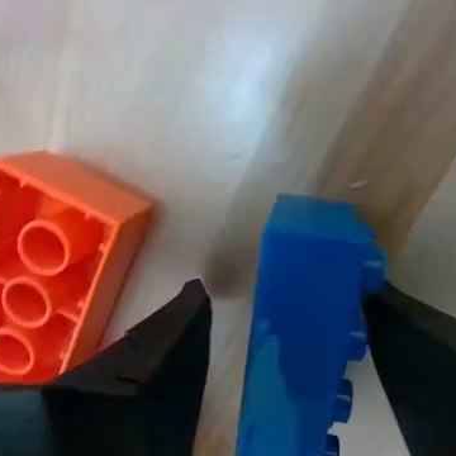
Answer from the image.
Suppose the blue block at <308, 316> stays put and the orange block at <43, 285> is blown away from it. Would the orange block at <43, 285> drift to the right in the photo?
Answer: No.
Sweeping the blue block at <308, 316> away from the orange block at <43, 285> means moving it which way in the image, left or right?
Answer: Right.
